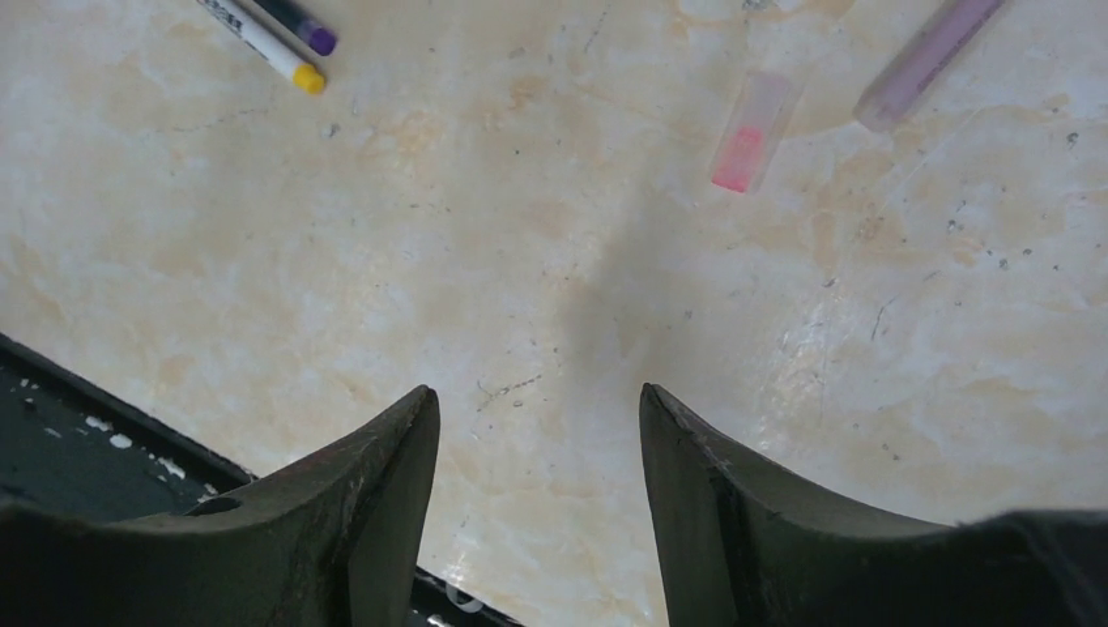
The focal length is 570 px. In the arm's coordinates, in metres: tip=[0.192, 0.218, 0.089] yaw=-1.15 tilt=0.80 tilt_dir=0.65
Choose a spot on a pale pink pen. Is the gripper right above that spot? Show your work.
Pale pink pen: pixel (886, 101)
Where the gripper would land: (586, 350)
Offset right in the image ≈ 0.102 m
Offset up in the image ≈ 0.089 m
Image right, in the arm's axes = (cos(yaw), sin(yaw)) = (cos(-1.15), sin(-1.15)) = (0.408, -0.913)
Image up, in the arm's axes = (-sin(yaw), cos(yaw)) = (0.913, 0.408)
Move = offset right × image right + offset up × image up = 0.102 × (0.408, -0.913) + 0.089 × (0.913, 0.408) = (0.123, -0.057) m
Goal = tip + move = (0.192, 0.218) + (0.123, -0.057) = (0.315, 0.161) m
Distance to move = √(0.123² + (-0.057)²) = 0.136 m
Lined up (within 0.02 m)? 0.136 ≥ 0.02, so no
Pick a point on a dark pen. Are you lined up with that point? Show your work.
Dark pen: pixel (310, 32)
Where the gripper would land: (586, 350)
Offset right in the image ≈ -0.110 m
Offset up in the image ≈ 0.126 m
Image right, in the arm's axes = (cos(yaw), sin(yaw)) = (cos(-1.15), sin(-1.15)) = (0.408, -0.913)
Image up, in the arm's axes = (-sin(yaw), cos(yaw)) = (0.913, 0.408)
Move = offset right × image right + offset up × image up = -0.110 × (0.408, -0.913) + 0.126 × (0.913, 0.408) = (0.070, 0.152) m
Goal = tip + move = (0.192, 0.218) + (0.070, 0.152) = (0.262, 0.370) m
Distance to move = √(0.070² + 0.152²) = 0.167 m
Lined up (within 0.02 m)? 0.167 ≥ 0.02, so no
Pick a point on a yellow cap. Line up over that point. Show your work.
Yellow cap: pixel (310, 81)
Where the gripper would land: (586, 350)
Offset right in the image ≈ -0.110 m
Offset up in the image ≈ 0.106 m
Image right, in the arm's axes = (cos(yaw), sin(yaw)) = (cos(-1.15), sin(-1.15)) = (0.408, -0.913)
Image up, in the arm's axes = (-sin(yaw), cos(yaw)) = (0.913, 0.408)
Move = offset right × image right + offset up × image up = -0.110 × (0.408, -0.913) + 0.106 × (0.913, 0.408) = (0.052, 0.144) m
Goal = tip + move = (0.192, 0.218) + (0.052, 0.144) = (0.244, 0.362) m
Distance to move = √(0.052² + 0.144²) = 0.153 m
Lined up before the move (within 0.02 m)? 0.153 ≥ 0.02, so no
